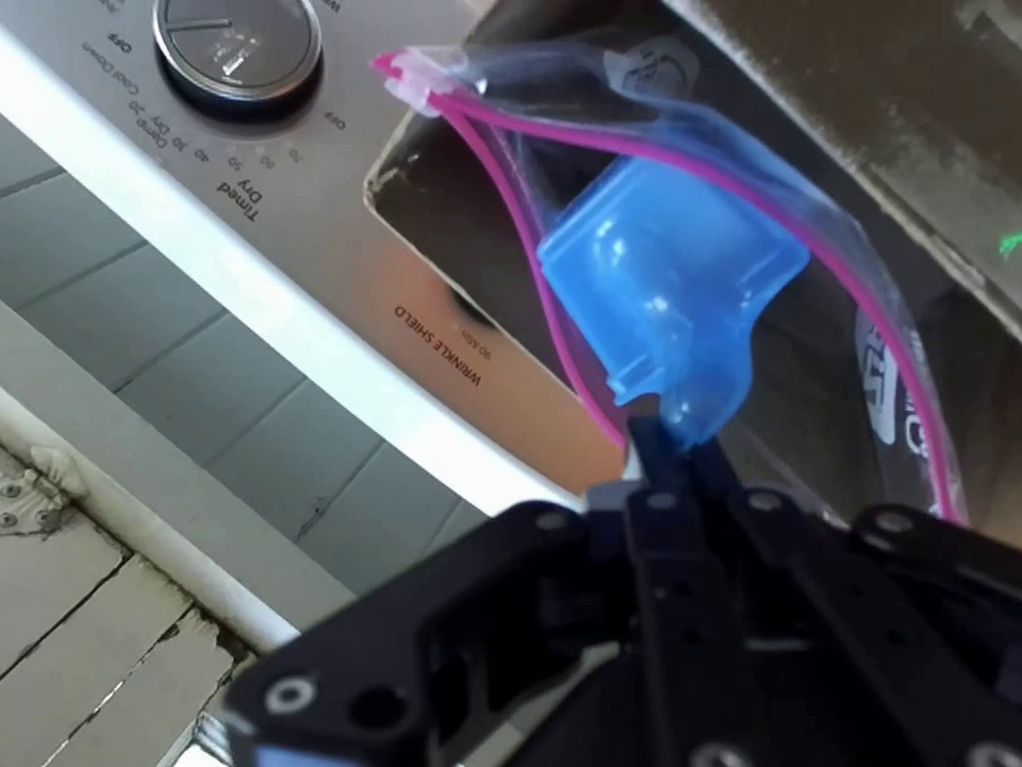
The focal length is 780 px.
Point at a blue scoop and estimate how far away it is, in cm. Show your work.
Pixel: (669, 255)
Opposite edges: (555, 228), (750, 342)
Span in the image = sqrt((750 - 555)^2 + (342 - 228)^2) = 226 px
Actual span ≈ 4.6 cm
Distance from the camera = focal length * actual span / span in the image = 780 * 4.6 / 226 = 15.9 cm
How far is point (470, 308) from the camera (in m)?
0.36
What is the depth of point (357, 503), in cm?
62.3
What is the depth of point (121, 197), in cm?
35.4
